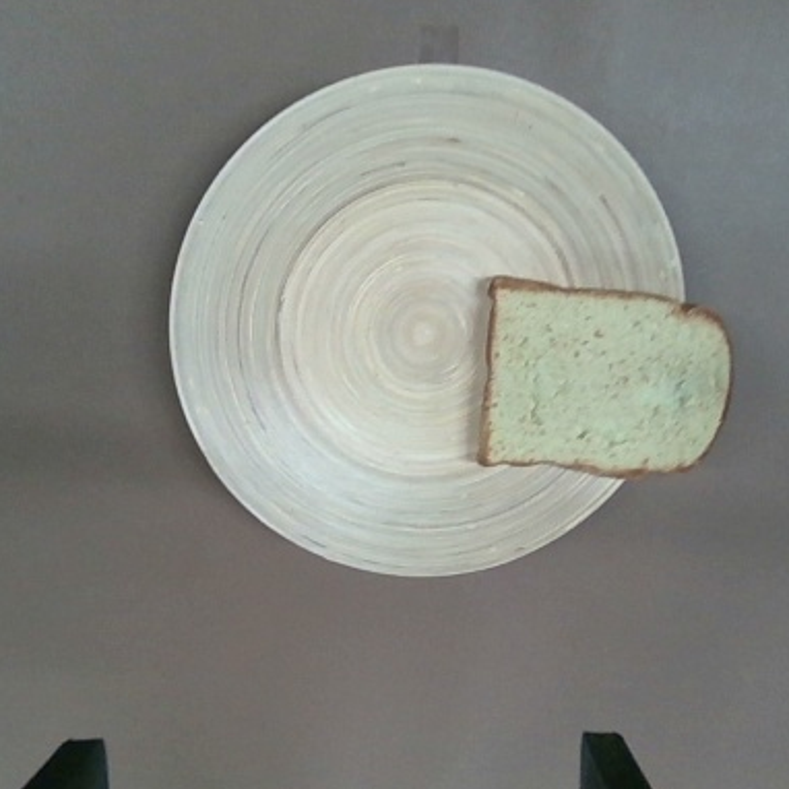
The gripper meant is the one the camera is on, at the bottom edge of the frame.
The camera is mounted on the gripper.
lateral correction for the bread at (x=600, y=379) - right
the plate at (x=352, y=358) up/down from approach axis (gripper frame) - 8.9 cm up
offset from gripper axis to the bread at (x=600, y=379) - 13.0 cm right; 7.6 cm up
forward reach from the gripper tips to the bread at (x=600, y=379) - 32.1 cm
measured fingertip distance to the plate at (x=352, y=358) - 35.7 cm
